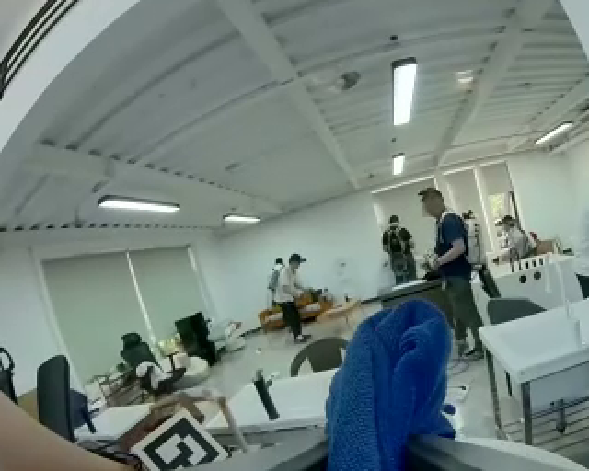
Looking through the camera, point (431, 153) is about 4.6m away.
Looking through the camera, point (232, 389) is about 3.4m away.
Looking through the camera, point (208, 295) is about 5.6m away.
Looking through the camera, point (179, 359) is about 4.2m away.
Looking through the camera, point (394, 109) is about 2.6m away.
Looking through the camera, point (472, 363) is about 1.9m away.
